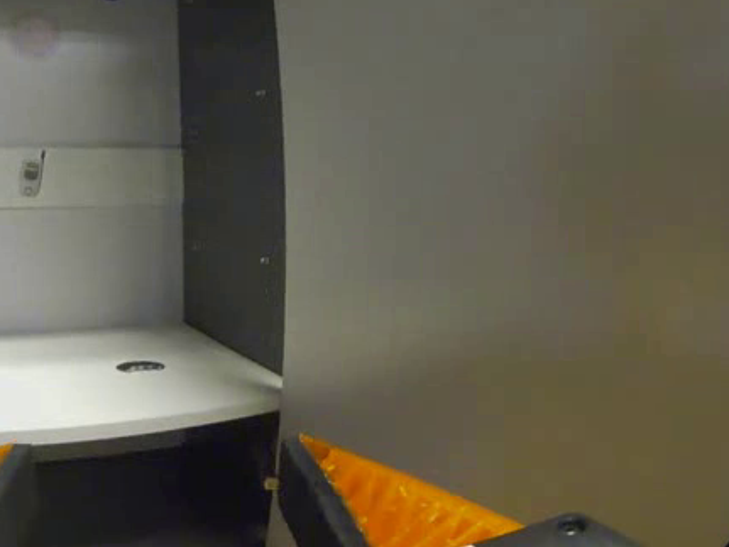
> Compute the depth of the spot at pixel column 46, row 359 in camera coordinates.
I'd say 45.6 cm.
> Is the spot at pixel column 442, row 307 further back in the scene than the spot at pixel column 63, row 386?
nope
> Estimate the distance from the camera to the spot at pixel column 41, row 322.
54.2 cm or so.
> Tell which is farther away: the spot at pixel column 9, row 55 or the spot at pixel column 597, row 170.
I'd go with the spot at pixel column 9, row 55.
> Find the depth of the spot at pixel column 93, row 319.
Around 58.2 cm.
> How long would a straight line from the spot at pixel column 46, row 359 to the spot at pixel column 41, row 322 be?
About 11.3 cm, straight-line.
